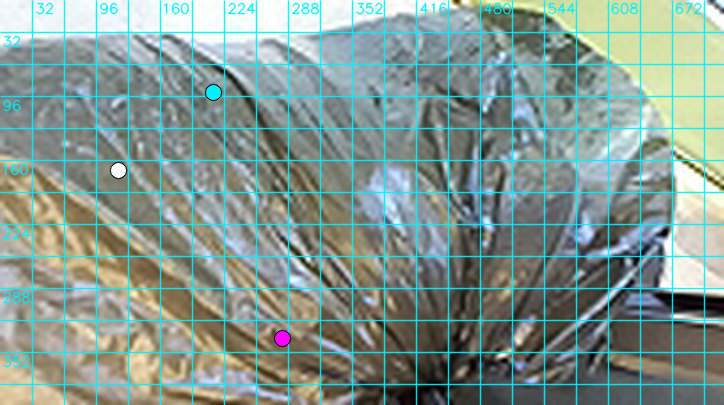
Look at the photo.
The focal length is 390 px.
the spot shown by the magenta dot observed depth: 12 centimetres.
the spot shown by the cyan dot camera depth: 15 centimetres.
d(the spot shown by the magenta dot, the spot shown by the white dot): 8 centimetres.
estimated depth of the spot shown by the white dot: 13 centimetres.
